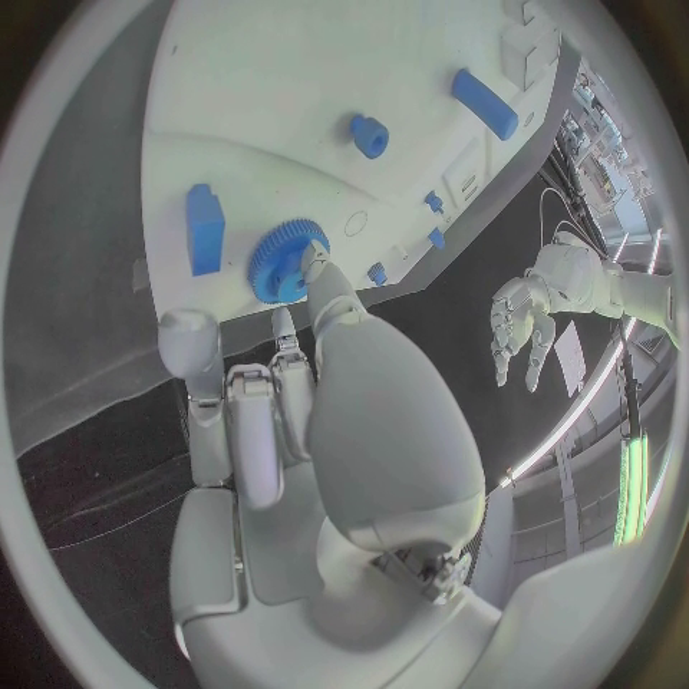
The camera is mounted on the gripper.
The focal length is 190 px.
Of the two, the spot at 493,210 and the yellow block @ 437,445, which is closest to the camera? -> not found
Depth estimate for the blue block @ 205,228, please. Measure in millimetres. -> 54
